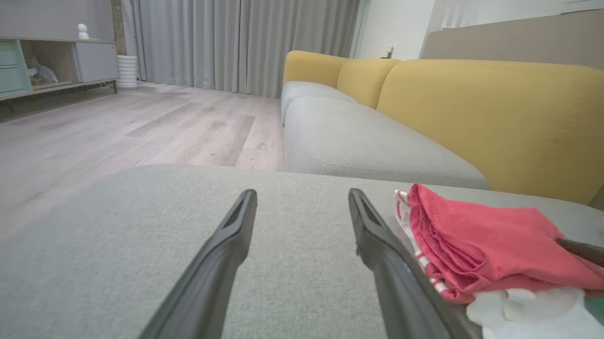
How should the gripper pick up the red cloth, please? Pinch a folded edge gently and lift slowly.
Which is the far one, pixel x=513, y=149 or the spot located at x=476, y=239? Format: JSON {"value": "pixel x=513, y=149"}
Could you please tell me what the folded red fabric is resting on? The folded red fabric is resting on the grey seat of the sofa.
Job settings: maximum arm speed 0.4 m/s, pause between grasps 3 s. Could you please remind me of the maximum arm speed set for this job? 0.4 m/s
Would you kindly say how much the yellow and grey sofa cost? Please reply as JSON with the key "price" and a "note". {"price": null, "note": "The price can't be told from the photo."}
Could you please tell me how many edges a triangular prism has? Nine edges
